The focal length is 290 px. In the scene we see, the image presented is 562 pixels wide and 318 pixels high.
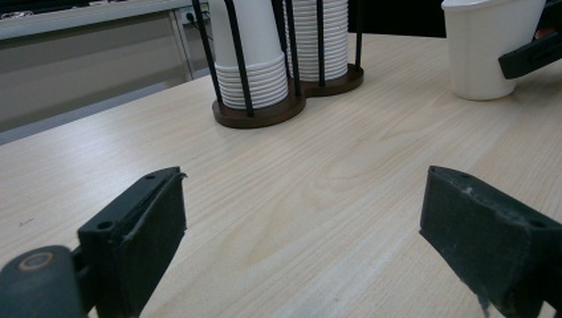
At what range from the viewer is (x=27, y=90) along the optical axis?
1275mm

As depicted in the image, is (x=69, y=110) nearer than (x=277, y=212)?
No

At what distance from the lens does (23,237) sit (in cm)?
19.3

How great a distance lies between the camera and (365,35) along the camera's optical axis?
577mm

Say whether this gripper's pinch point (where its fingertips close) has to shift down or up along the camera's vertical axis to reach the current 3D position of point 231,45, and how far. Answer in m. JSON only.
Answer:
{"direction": "up", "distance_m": 0.114}

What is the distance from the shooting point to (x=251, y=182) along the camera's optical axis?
216 mm

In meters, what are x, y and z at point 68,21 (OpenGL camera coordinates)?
(-0.918, 0.593, -1.230)

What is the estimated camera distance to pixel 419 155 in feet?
0.722

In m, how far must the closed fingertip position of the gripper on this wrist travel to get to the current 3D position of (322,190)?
0.089

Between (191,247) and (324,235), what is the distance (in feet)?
0.256

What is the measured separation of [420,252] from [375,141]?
115 mm

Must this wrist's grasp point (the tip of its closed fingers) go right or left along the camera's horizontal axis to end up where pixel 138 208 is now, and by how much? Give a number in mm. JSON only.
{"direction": "left", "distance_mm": 45}

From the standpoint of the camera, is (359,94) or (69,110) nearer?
(359,94)

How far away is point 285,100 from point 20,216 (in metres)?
0.246

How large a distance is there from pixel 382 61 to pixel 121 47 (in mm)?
1422

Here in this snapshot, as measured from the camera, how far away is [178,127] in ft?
1.030

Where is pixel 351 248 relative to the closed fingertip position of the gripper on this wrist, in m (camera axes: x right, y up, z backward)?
(0.029, -0.041, -0.042)

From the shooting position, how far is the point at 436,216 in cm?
8.8

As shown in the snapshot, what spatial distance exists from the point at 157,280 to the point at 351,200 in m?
0.136

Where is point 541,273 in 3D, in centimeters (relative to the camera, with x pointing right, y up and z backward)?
(5.5, -2.4, -6.1)

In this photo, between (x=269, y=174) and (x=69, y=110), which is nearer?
(x=269, y=174)

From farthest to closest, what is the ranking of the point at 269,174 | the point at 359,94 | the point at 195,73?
the point at 195,73 > the point at 359,94 > the point at 269,174

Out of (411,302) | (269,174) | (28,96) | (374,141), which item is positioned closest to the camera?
(411,302)

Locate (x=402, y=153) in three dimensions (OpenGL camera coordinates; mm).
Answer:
(95, 5, -226)

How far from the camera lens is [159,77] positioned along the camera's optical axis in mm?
1577

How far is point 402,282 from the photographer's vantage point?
0.136 metres

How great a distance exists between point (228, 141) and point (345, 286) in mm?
176
